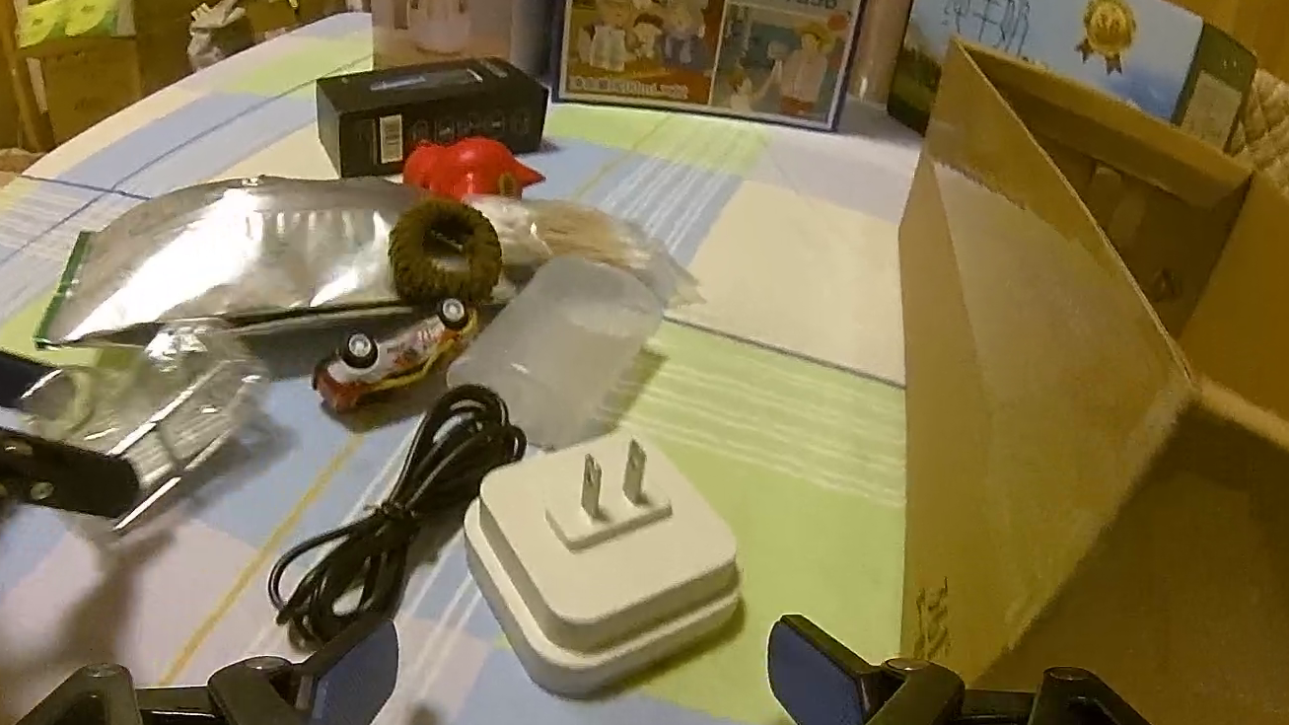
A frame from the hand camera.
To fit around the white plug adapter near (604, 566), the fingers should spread 2.5 inches.
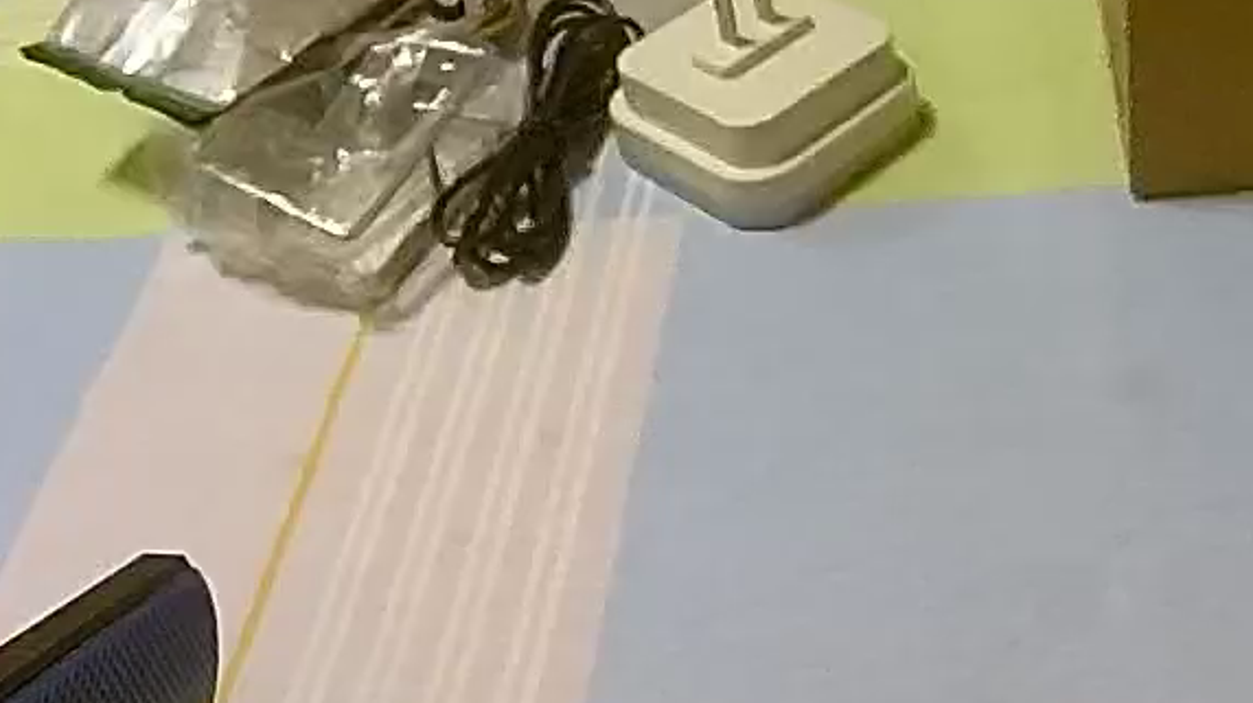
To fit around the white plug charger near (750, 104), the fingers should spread 2.7 inches.
